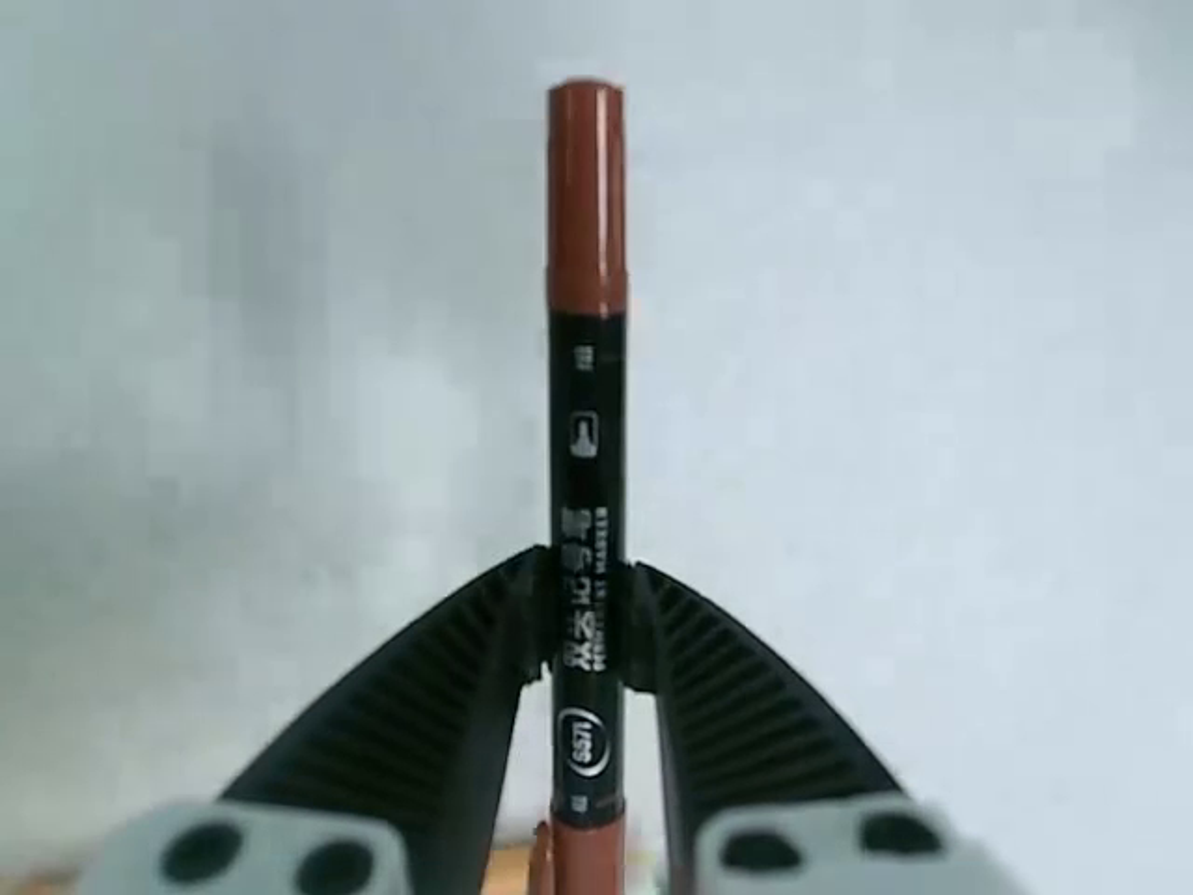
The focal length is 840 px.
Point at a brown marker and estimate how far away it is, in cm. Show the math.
Location: (588, 336)
Endpoints: (550, 487), (624, 487)
Size in the image = 624 - 550 = 74 px
Physical size ~ 1.1 cm
Distance = focal length * physical size / size in the image = 840 * 1.1 / 74 = 12.5 cm
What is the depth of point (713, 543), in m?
0.204
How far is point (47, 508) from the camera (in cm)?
16.9
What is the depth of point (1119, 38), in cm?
20.9
